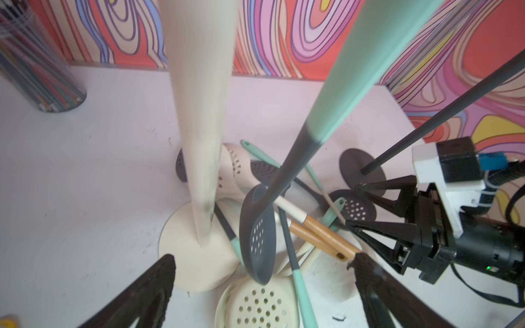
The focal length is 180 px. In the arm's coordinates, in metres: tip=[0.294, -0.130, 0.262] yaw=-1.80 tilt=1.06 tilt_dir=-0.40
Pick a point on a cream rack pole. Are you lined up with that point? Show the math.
Cream rack pole: pixel (198, 114)
Going straight down, the gripper lands at: (220, 278)
Error right in the image ≈ -0.039 m
Error up in the image ≈ 0.037 m
Image right, in the arm's axes = (cos(yaw), sin(yaw)) = (cos(-1.80), sin(-1.80)) = (-0.227, -0.974)
Image up, in the arm's axes = (-sin(yaw), cos(yaw)) = (0.974, -0.227)
Move = error right × image right + error up × image up = -0.039 × (-0.227, -0.974) + 0.037 × (0.974, -0.227) = (0.045, 0.030) m
New position = tip + move = (0.294, -0.130) + (0.045, 0.030) = (0.339, -0.100) m
Distance to move = √(0.045² + 0.030²) = 0.054 m
Lined up (within 0.02 m)? 0.054 ≥ 0.02, so no
